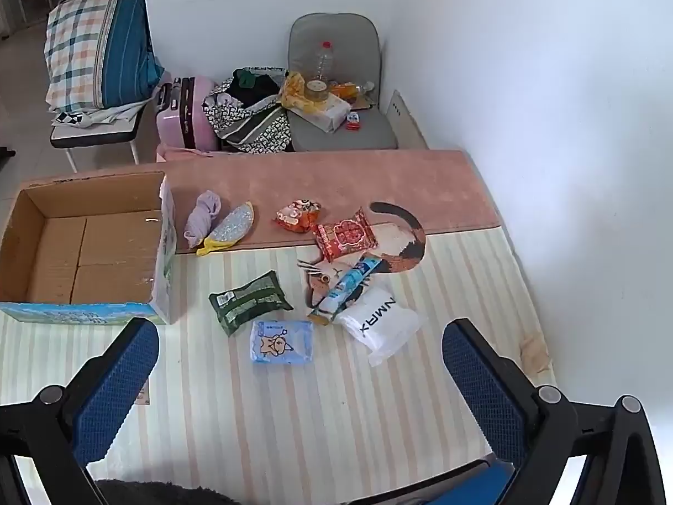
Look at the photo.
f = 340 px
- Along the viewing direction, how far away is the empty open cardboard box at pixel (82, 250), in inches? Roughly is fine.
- 24 inches.
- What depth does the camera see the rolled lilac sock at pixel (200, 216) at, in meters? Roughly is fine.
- 0.64 meters.
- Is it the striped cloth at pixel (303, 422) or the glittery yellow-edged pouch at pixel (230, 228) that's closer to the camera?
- The striped cloth.
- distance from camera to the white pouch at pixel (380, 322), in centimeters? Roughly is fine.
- 58 centimeters.
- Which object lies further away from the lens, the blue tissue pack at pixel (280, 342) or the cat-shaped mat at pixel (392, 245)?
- The cat-shaped mat.
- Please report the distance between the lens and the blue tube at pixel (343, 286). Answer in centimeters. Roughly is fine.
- 60 centimeters.
